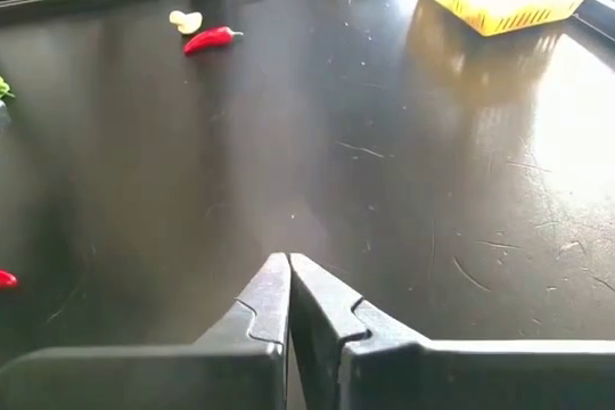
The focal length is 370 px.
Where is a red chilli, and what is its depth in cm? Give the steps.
Location: (213, 38)
Edge pixels: (185, 44), (238, 31)
Size in the image = √((238 - 185)² + (44 - 31)²) = 55 px
True size ≈ 6.1 cm
Distance from the camera = focal length × true size / size in the image = 370 × 6.1 / 55 = 41.0 cm
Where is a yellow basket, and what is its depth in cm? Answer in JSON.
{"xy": [494, 17], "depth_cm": 33.4}
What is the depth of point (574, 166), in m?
0.24
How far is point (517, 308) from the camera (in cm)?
19.1
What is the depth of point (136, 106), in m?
0.34
